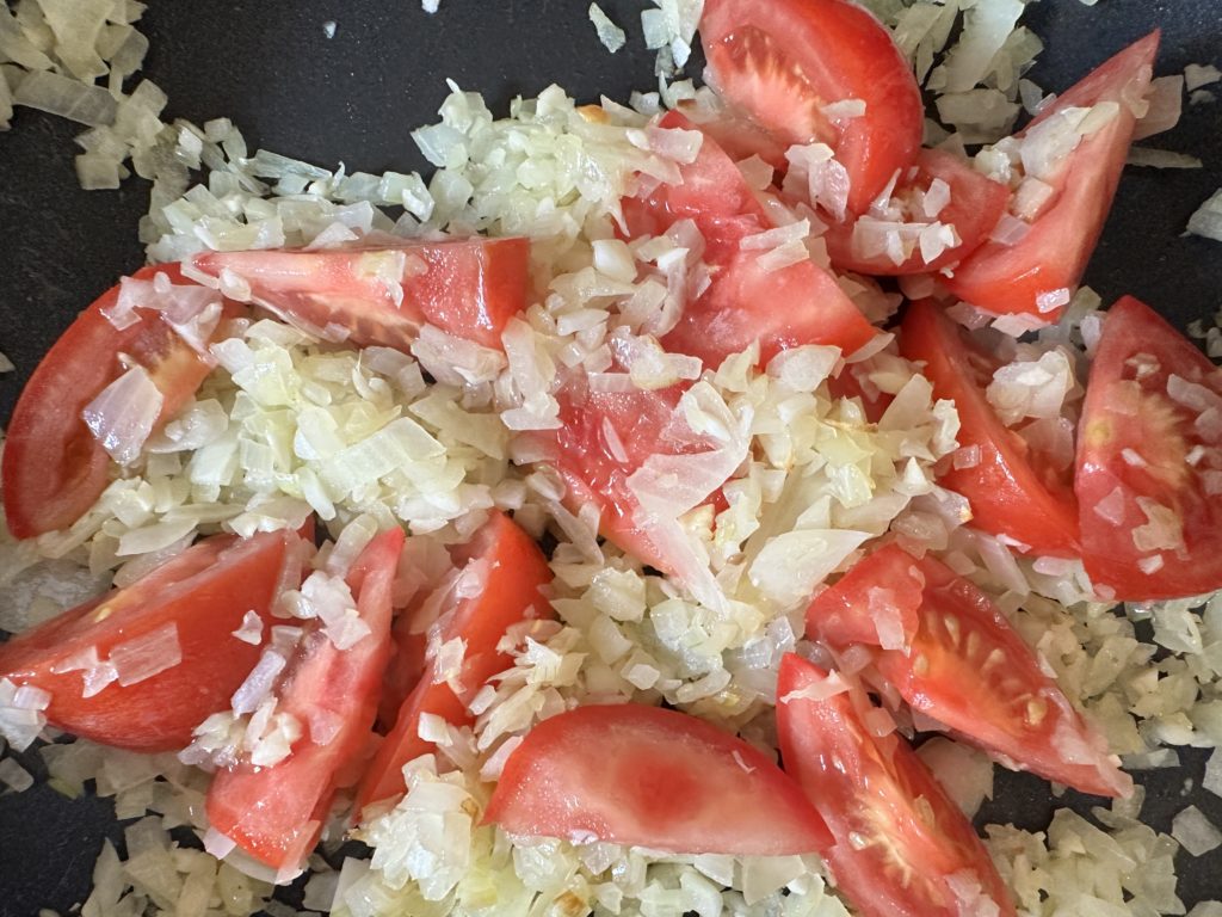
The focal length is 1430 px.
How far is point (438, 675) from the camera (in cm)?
25.3
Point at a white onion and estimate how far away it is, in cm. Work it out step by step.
Location: (124, 414)
Endpoints: (110, 456), (143, 367)
Apparent size = √((143 − 110)² + (456 − 367)²) = 95 px
Physical size ≈ 1.7 cm
Depth = focal length × physical size / apparent size = 1430 × 1.7 / 95 = 25.6 cm
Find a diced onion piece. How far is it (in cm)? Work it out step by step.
Location: (66, 98)
Endpoints: (17, 86), (116, 111)
Apparent size = √((116 − 17)² + (111 − 86)²) = 102 px
Physical size ≈ 1.9 cm
Depth = focal length × physical size / apparent size = 1430 × 1.9 / 102 = 26.6 cm
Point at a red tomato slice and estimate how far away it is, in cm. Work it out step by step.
Location: (650, 785)
Endpoints: (506, 765), (816, 812)
Apparent size = √((816 − 506)² + (812 − 765)²) = 314 px
Physical size ≈ 5.5 cm
Depth = focal length × physical size / apparent size = 1430 × 5.5 / 314 = 25.0 cm
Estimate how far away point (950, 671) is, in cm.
25.5
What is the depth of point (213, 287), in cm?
26.4
